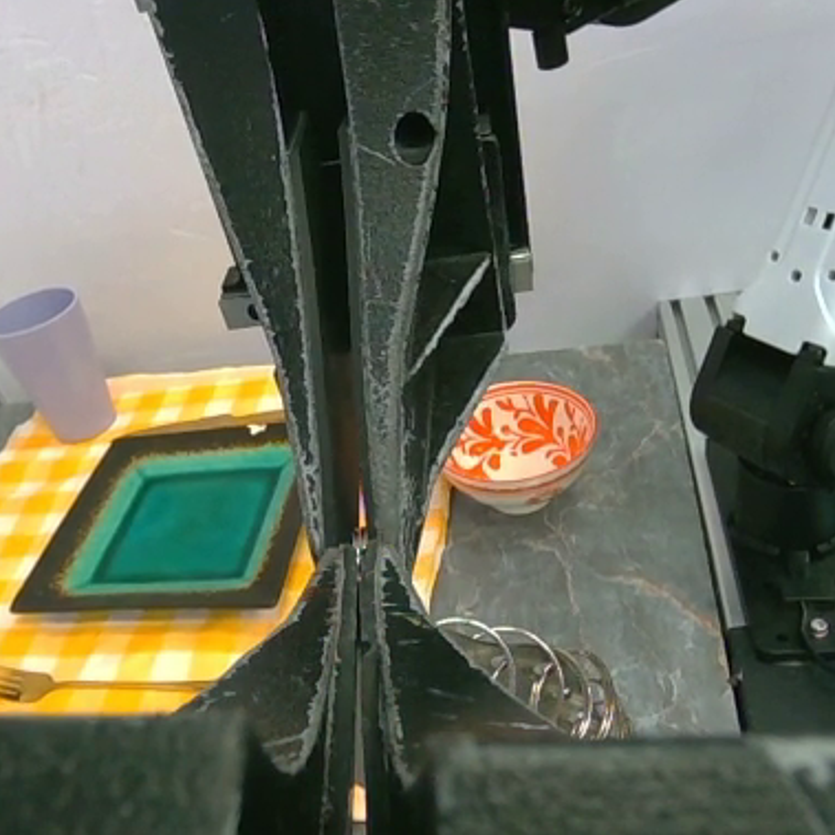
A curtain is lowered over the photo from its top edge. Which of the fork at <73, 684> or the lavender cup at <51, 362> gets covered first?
The lavender cup.
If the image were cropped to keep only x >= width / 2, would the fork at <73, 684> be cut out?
Yes.
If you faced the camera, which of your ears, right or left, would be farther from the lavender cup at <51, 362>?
Left.
